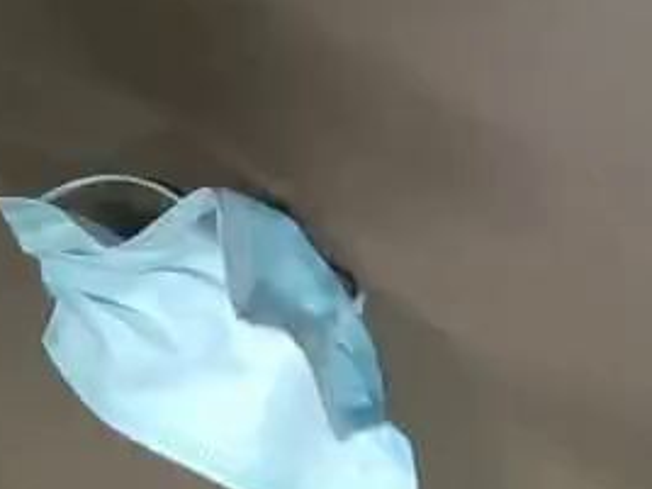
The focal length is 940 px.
(1) Which one is farther, camera-wise: pixel column 25, row 453 or pixel column 198, row 329?
Solution: pixel column 25, row 453
(2) Give the depth of pixel column 358, row 315 relative to the camera.
Solution: 32.5 centimeters
(3) Compared with pixel column 227, row 273, is pixel column 45, row 361 closer to the camera?
Solution: no
(4) the depth at pixel column 538, row 276?
Solution: 31.4 centimeters
(5) How far away does pixel column 594, row 283 sit from the point where this was shot?
Solution: 31.1 centimeters
